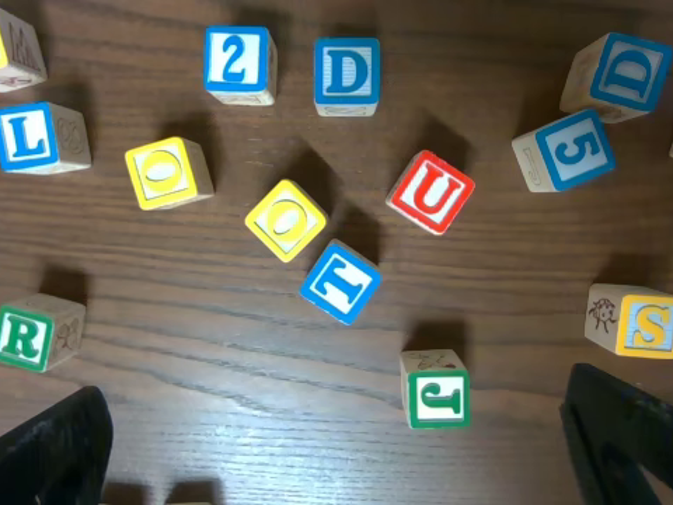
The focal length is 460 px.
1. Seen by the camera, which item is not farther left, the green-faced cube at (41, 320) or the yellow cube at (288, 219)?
the yellow cube
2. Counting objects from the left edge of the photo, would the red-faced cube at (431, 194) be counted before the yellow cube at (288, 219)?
no
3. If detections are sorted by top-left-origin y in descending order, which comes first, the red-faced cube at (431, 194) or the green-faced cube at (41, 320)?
the green-faced cube
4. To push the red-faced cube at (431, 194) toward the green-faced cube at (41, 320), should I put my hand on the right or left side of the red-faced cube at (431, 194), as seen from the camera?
right
